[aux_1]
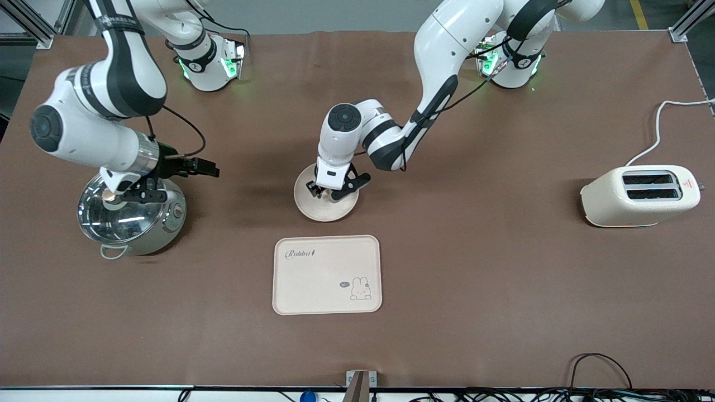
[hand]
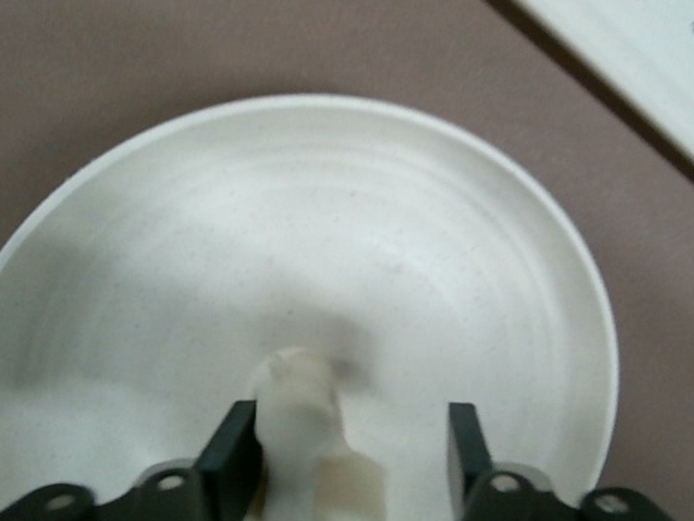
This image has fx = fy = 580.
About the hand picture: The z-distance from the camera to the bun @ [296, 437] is 0.14 m.
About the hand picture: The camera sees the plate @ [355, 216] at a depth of 0.17 m.
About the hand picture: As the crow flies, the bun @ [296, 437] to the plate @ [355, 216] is 0.07 m.
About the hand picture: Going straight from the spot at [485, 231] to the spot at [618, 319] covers 0.07 m.
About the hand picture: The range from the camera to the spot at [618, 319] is 0.21 m.
